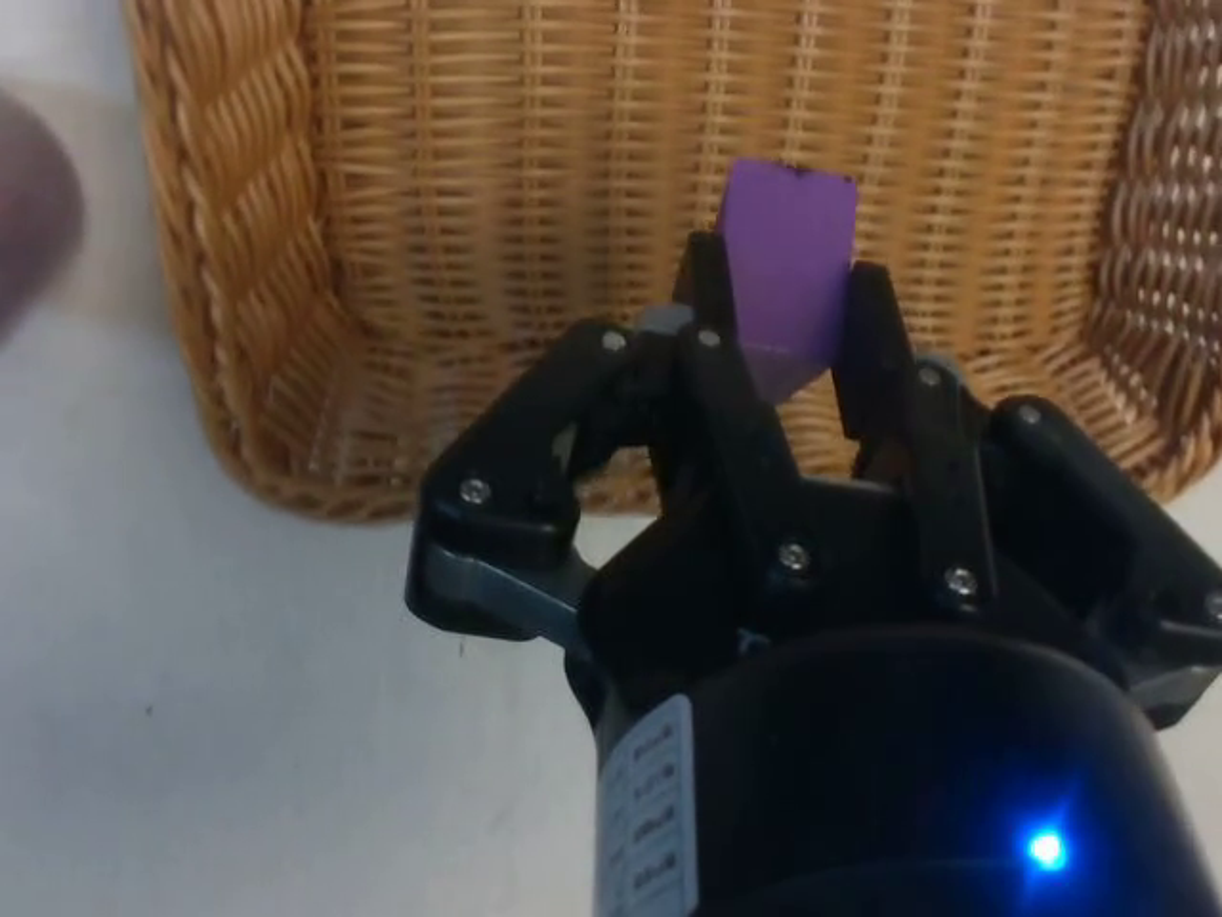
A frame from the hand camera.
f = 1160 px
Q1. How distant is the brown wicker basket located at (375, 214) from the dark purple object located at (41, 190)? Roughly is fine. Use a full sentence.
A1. The distance separating the dark purple object located at (41, 190) and the brown wicker basket located at (375, 214) is roughly 96 mm.

